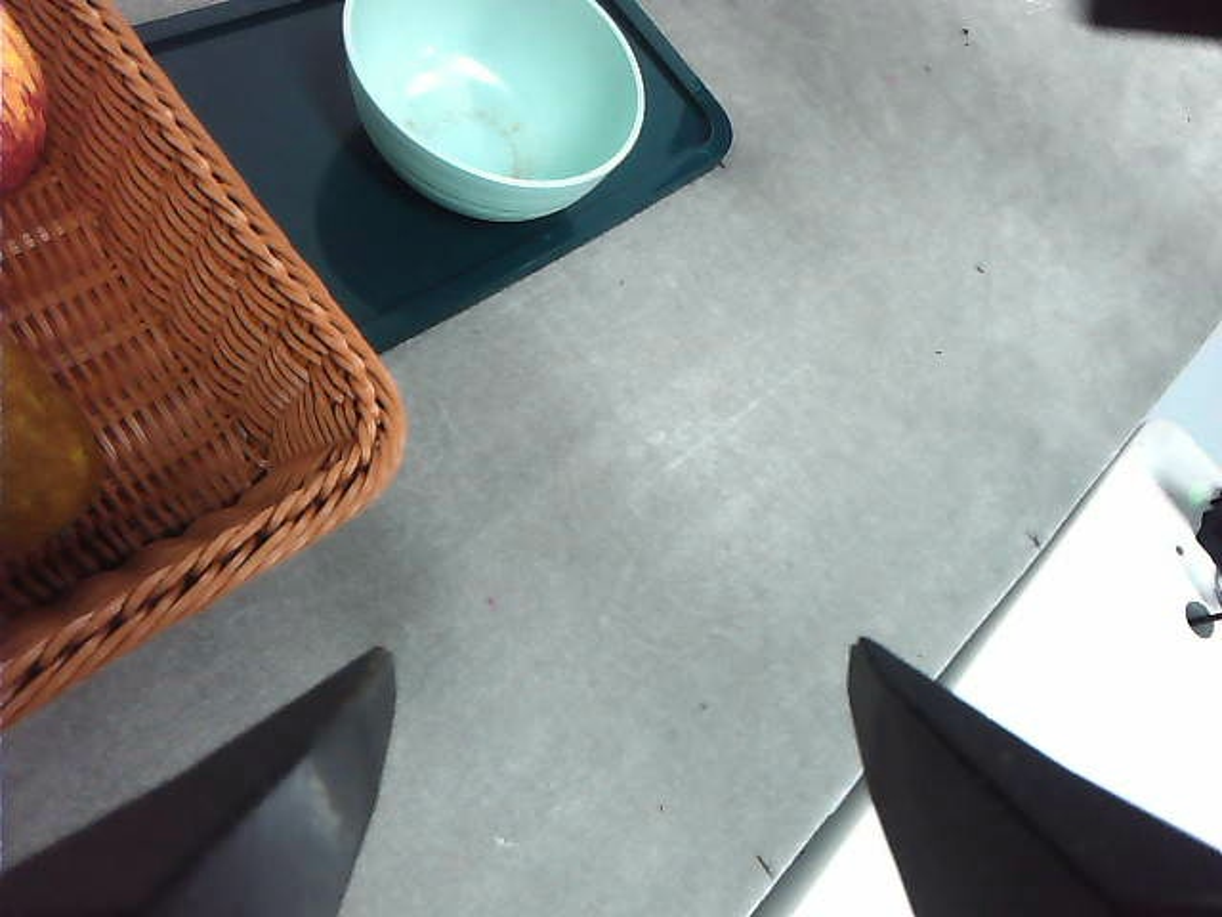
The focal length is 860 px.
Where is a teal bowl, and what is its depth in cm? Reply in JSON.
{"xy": [503, 106], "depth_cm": 40.4}
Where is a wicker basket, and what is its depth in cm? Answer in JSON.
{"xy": [249, 419], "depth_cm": 29.8}
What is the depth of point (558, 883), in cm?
29.6
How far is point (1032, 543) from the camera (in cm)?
43.8
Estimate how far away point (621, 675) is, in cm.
33.1
